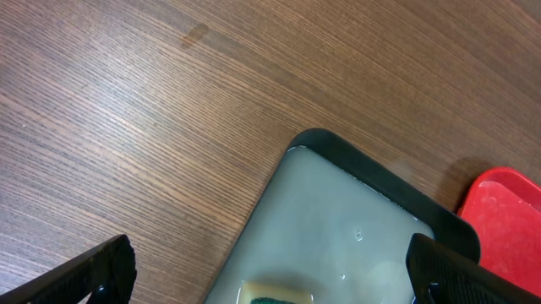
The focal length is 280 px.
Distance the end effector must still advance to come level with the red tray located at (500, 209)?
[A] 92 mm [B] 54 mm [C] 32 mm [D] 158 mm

[D] 158 mm

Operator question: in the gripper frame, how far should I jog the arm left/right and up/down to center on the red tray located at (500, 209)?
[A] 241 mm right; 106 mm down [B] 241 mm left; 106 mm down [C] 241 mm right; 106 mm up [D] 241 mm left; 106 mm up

[A] 241 mm right; 106 mm down

